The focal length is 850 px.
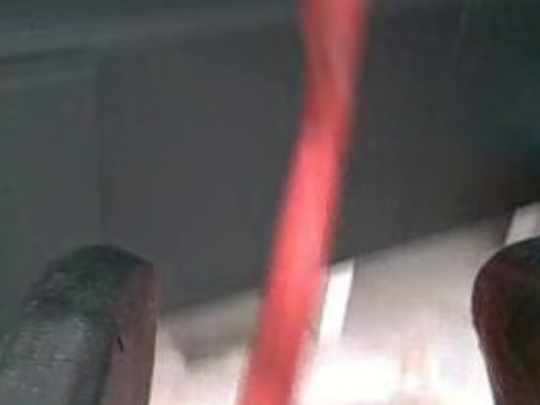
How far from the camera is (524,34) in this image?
86.7 centimetres

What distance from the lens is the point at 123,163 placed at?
70.7 cm

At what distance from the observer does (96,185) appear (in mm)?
706

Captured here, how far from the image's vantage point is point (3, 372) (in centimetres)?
6.7

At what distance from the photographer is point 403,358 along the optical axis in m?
1.15

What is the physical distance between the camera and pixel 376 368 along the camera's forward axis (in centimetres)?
113.1

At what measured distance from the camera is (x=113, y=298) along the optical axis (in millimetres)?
80

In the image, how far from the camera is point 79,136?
667 mm
